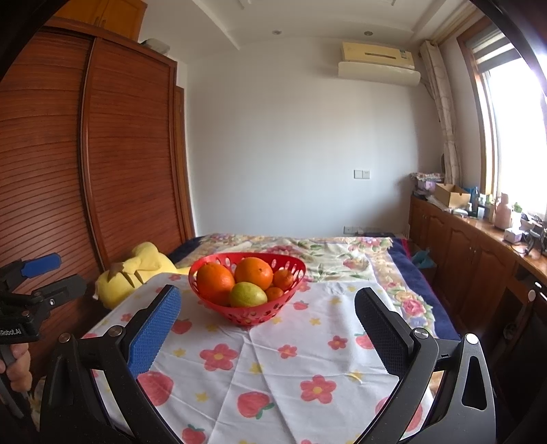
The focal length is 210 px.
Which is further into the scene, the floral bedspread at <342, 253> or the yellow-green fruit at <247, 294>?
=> My answer is the floral bedspread.
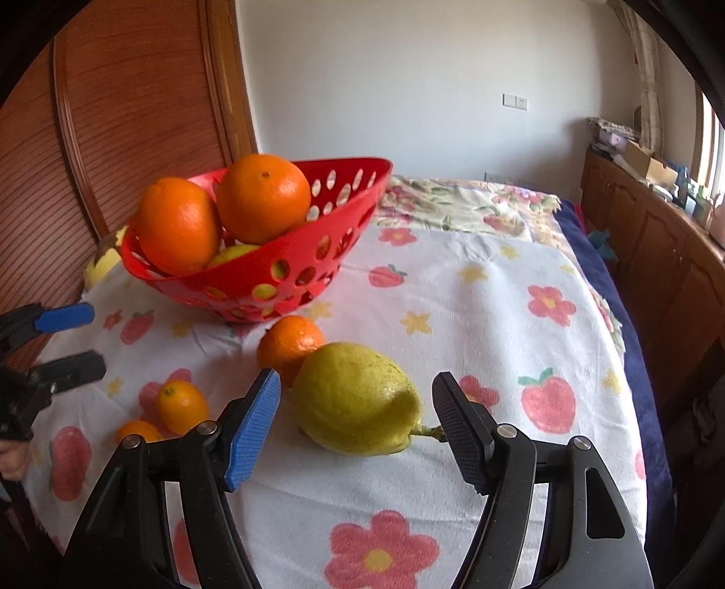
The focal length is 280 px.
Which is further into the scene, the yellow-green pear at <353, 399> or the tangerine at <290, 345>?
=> My answer is the tangerine.
